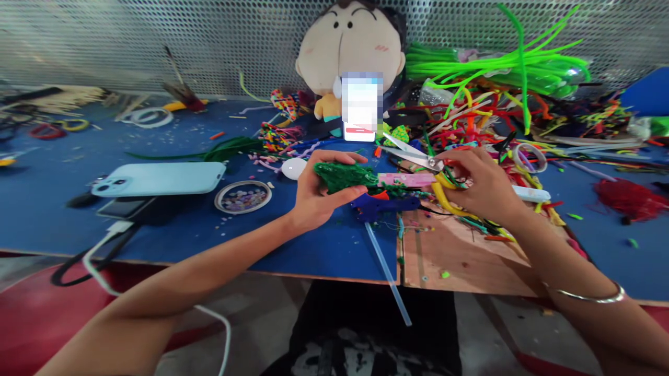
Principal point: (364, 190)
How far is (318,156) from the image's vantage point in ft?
0.537

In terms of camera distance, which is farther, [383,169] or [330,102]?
[330,102]

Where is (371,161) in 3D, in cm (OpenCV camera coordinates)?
(1.6, -8.3, 36.2)

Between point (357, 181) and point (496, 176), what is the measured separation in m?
0.149

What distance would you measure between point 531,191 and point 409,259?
10.76 inches

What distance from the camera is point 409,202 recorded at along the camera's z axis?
268 mm

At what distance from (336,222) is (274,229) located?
0.095m

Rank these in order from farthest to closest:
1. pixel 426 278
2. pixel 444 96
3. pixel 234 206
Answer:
pixel 444 96 → pixel 234 206 → pixel 426 278

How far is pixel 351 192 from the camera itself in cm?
16.4

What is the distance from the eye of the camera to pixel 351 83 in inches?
12.38

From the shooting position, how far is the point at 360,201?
27.3cm

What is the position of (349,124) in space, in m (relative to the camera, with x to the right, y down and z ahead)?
(-0.033, -0.198, 0.382)

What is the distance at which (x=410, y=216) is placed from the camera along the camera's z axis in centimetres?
28.3

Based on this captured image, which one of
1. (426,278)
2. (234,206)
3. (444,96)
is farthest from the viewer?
(444,96)

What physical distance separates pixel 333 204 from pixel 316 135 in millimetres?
348

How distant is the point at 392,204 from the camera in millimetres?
264

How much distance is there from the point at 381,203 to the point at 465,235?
0.486 ft

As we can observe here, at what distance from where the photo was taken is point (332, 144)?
0.391 meters

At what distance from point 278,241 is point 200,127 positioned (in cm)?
53.7

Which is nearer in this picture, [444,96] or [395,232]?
[395,232]

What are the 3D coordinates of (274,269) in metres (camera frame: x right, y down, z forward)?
(-0.122, 0.144, 0.228)

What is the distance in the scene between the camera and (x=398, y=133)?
36.4 cm

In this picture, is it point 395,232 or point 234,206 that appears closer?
point 395,232
